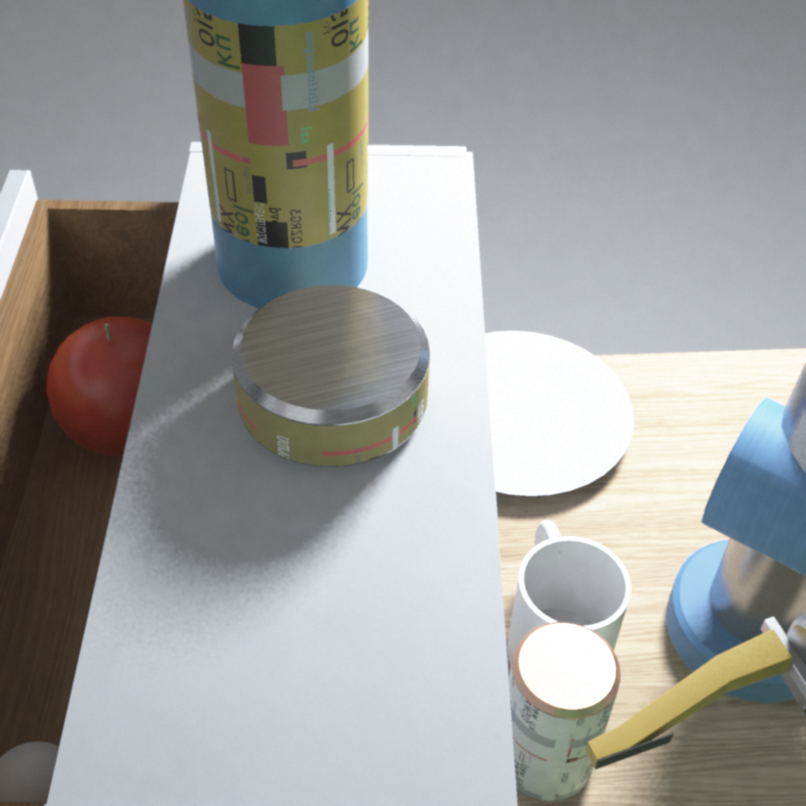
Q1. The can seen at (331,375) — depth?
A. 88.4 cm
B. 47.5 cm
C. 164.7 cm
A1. B

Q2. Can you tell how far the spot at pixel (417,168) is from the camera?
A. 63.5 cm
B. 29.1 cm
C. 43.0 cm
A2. A

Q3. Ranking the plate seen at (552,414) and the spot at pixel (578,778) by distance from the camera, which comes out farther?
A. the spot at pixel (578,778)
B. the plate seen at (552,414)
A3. B

